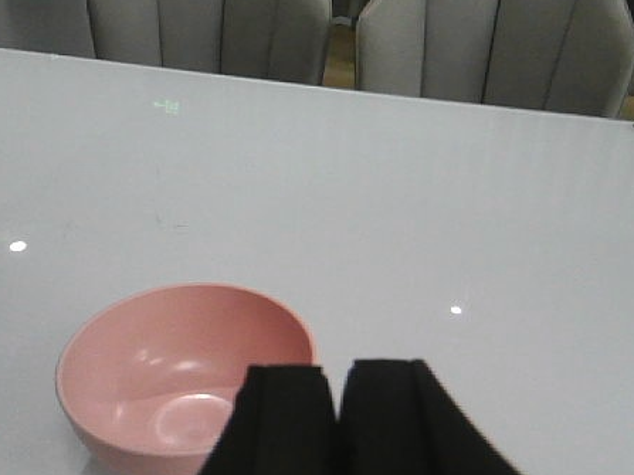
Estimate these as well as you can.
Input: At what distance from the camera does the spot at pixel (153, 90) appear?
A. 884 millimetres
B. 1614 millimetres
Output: A. 884 millimetres
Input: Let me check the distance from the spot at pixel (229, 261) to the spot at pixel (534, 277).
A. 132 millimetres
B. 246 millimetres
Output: B. 246 millimetres
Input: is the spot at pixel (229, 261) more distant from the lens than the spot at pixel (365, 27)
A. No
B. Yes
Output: A. No
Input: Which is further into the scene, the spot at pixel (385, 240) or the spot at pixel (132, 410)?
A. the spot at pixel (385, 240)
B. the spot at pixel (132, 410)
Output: A. the spot at pixel (385, 240)
